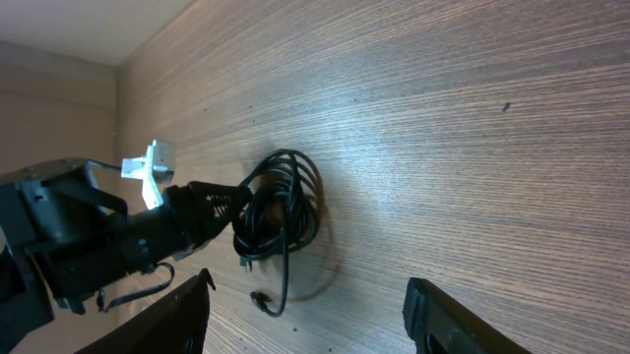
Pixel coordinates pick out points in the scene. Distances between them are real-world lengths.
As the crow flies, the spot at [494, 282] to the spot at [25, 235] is 35 centimetres.
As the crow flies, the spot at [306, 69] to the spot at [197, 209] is 19 centimetres.
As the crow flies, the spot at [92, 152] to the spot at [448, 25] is 90 centimetres.
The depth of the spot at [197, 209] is 32 centimetres.
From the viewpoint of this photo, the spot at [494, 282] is 23 centimetres away.
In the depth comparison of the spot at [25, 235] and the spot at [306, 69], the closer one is the spot at [25, 235].
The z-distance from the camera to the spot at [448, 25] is 25 centimetres.
